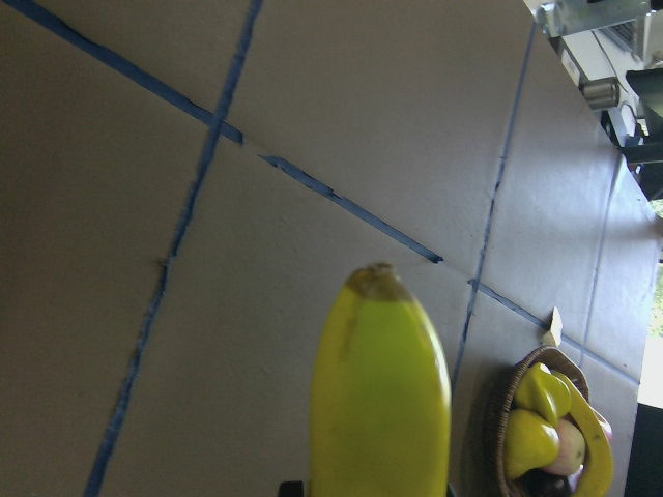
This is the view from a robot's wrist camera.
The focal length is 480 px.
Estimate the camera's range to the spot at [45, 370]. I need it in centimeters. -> approximately 29.1 centimeters
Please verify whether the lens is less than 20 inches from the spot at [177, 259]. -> yes
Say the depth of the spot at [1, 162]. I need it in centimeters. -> approximately 27.0 centimeters
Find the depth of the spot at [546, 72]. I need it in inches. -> approximately 28.5 inches
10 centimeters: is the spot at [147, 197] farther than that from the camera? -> yes
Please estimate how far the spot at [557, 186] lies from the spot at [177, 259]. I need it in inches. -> approximately 25.4 inches
